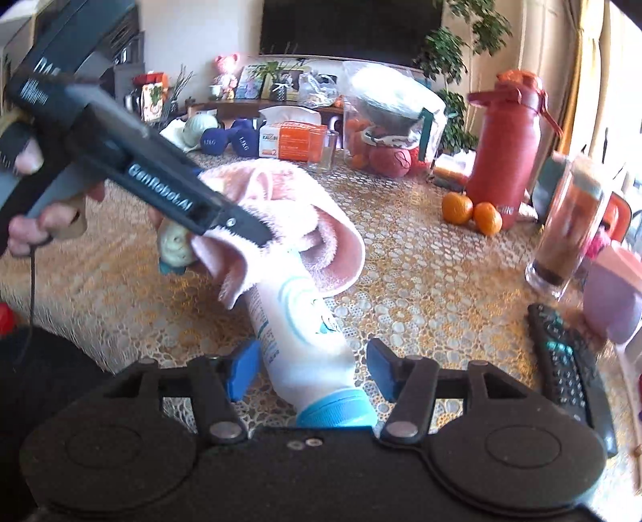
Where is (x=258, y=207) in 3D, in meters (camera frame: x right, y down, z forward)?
(-0.036, -0.042, 0.180)

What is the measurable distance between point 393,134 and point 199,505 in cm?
57.6

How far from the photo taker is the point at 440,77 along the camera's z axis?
1.390 meters

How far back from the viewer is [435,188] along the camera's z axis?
535 millimetres

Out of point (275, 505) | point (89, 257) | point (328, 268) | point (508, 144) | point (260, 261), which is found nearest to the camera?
point (275, 505)

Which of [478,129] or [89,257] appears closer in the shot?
[89,257]

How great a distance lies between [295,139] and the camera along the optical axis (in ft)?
1.786

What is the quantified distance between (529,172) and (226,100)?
2.051 meters

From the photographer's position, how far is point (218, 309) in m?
0.233

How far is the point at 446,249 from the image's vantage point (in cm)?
34.7

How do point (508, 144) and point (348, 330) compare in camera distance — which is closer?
point (348, 330)

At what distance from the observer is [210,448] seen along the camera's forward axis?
1.99 inches

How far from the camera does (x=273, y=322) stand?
0.165 metres

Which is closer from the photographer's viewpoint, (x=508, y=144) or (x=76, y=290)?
(x=76, y=290)

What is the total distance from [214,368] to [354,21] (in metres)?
2.042

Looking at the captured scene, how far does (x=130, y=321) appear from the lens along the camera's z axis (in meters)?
0.210

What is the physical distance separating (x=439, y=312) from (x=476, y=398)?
20.3cm

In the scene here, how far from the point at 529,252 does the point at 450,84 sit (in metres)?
1.560

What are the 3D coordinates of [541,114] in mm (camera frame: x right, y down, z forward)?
(345, -245, 310)

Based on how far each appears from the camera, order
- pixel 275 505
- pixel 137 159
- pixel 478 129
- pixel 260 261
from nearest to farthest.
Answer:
pixel 275 505 < pixel 137 159 < pixel 260 261 < pixel 478 129

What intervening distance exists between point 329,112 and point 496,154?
1451 millimetres

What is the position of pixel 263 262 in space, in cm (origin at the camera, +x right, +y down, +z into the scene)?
(-3.3, -0.8, 18.3)

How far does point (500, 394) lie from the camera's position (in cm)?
6.9
